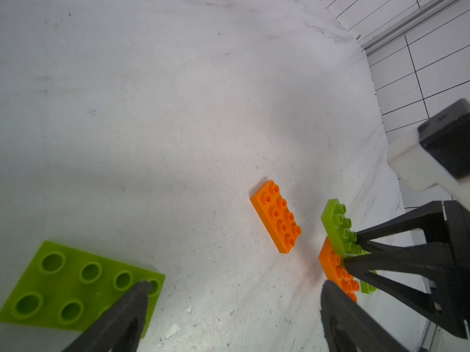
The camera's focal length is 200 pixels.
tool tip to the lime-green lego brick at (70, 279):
2.9 in
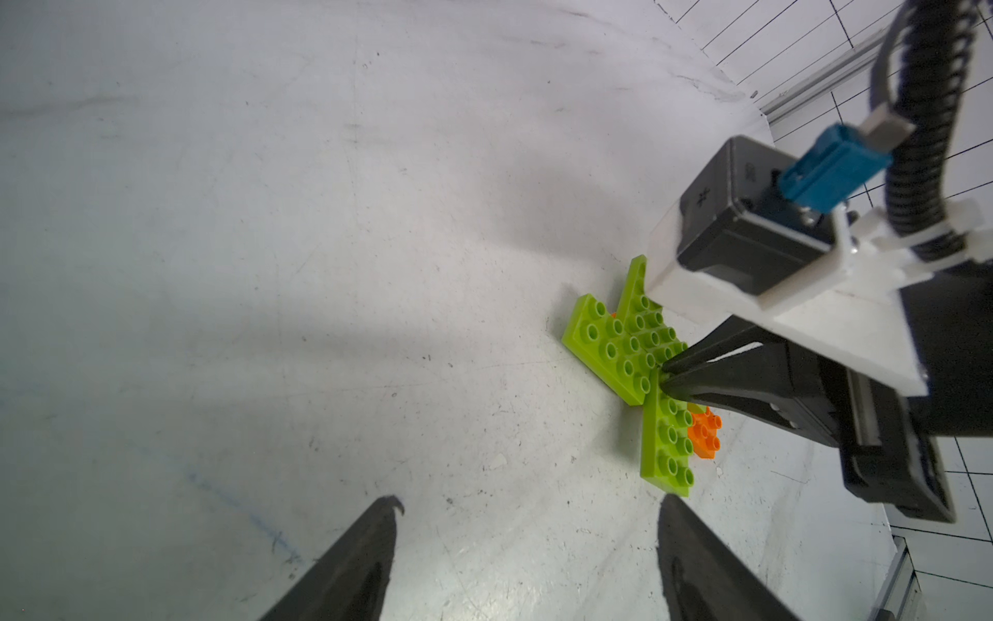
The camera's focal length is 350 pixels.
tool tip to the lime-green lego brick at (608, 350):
4.7 in
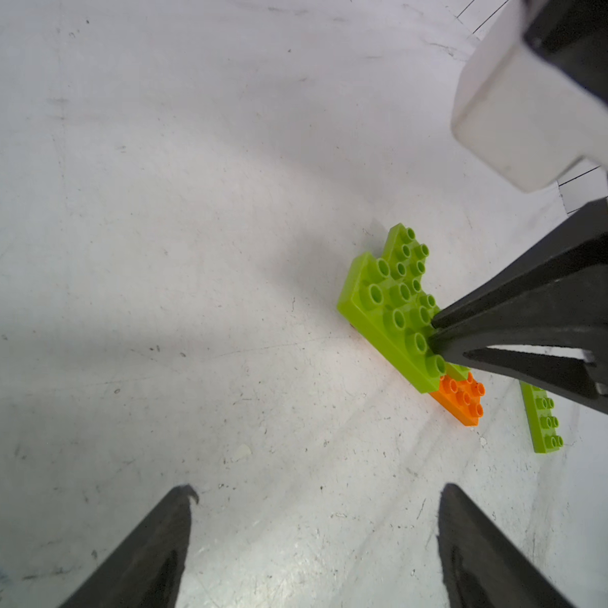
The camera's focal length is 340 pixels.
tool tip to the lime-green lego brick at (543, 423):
12.4 in
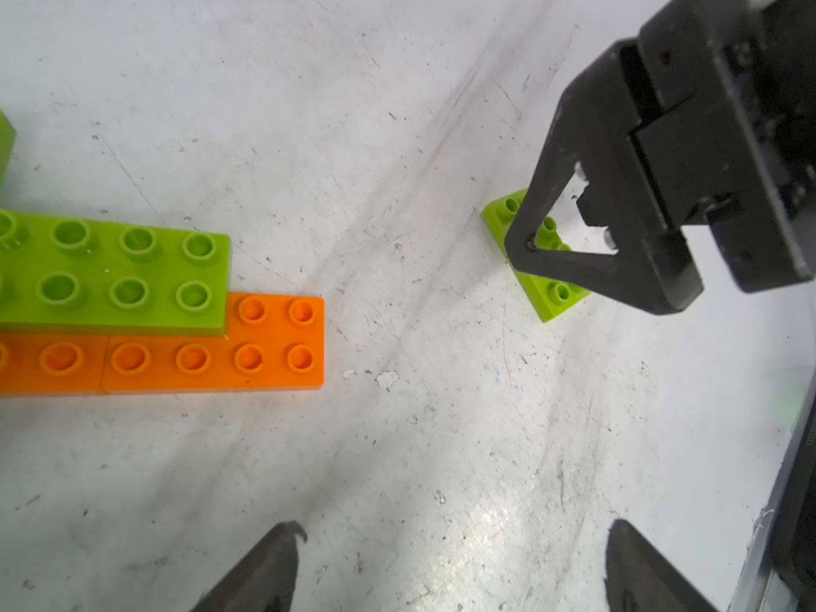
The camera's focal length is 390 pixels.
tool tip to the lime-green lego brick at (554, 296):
4.8 in
